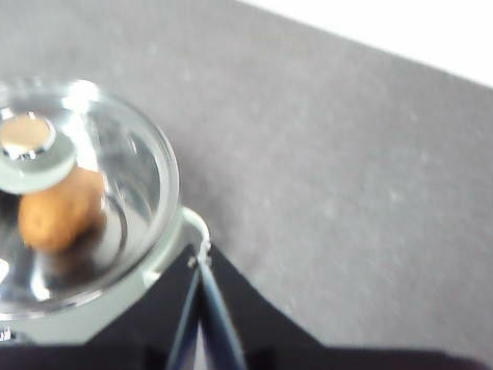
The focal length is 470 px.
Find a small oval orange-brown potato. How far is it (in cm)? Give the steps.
Position in the image: (57, 213)
Edges: (21, 235), (103, 190)
Apparent size = √((103 − 21)² + (235 − 190)²) = 94 px
Actual size ≈ 8.4 cm
Depth = focal length × actual size ÷ apparent size = 470 × 8.4 ÷ 94 = 42.0 cm
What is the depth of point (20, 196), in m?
0.479
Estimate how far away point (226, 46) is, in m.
0.748
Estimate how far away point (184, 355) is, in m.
0.099
